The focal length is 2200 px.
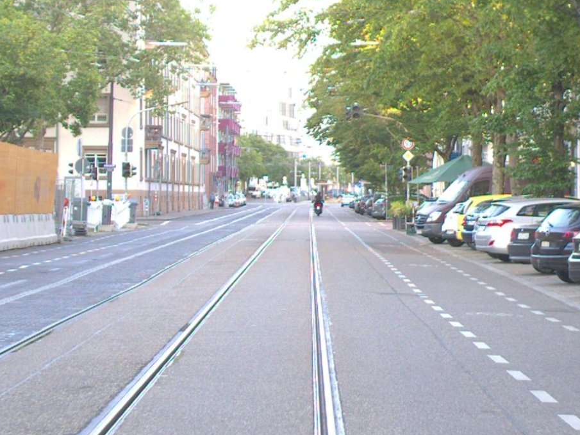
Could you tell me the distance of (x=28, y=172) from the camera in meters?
62.5

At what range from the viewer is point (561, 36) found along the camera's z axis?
146ft

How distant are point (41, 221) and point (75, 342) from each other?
43.7 meters

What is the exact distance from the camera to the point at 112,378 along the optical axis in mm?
18039

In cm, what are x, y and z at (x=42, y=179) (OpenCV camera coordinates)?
(-741, -113, 6594)

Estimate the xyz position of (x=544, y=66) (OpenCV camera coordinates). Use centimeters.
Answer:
(613, -361, 5281)

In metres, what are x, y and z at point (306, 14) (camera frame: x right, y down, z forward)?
(0.48, -5.89, 63.99)

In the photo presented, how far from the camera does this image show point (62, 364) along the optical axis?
1957cm

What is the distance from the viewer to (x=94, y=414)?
15.1 meters

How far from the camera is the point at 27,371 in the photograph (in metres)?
18.9

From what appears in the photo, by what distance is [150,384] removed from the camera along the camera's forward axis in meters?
17.7

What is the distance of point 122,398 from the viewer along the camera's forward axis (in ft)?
53.3

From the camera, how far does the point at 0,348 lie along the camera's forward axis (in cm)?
2128
